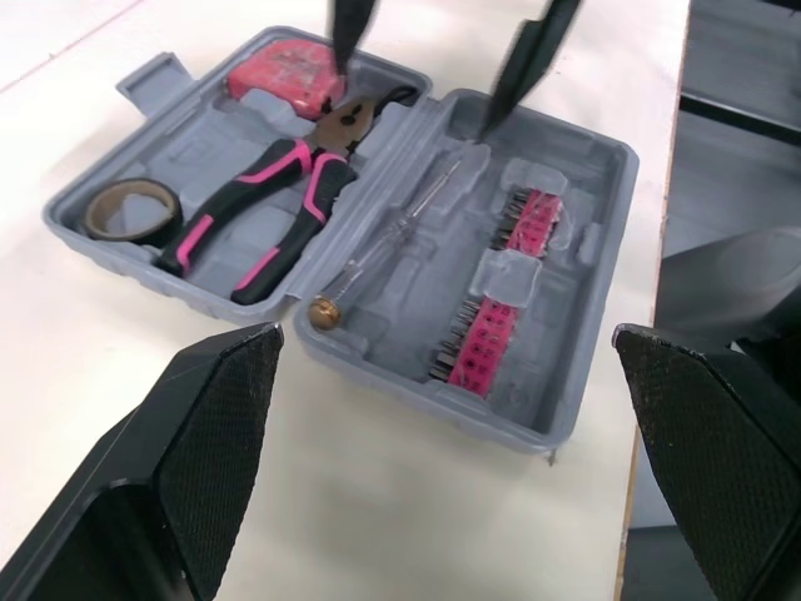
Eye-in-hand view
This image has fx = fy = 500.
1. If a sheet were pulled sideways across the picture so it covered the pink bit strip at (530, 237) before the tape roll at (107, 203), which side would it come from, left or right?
right
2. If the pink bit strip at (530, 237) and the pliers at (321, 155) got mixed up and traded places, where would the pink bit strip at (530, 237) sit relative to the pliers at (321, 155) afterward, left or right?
left
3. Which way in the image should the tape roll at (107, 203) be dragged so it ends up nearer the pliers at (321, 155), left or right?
right
